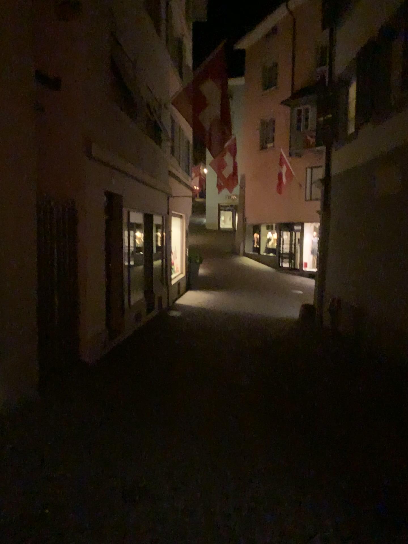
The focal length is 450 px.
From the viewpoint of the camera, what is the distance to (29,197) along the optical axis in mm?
4445

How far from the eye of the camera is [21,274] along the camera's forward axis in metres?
4.43

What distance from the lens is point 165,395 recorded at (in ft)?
15.6

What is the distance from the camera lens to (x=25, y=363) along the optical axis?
4.51m

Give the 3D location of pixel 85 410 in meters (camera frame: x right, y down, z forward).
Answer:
(-1.11, 1.35, 4.23)

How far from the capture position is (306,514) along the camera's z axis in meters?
2.74

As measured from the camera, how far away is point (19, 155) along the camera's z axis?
14.0ft

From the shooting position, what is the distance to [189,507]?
2773mm

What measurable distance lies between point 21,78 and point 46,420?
3.16 metres

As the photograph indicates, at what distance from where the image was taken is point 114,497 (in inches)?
113

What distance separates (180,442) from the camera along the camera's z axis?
3.68 m

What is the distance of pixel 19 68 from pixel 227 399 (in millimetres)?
3838

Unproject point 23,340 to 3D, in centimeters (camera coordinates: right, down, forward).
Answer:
(-179, 74, 448)

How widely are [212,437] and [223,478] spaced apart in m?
0.65

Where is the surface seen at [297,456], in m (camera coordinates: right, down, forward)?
(0.73, 1.48, 3.50)
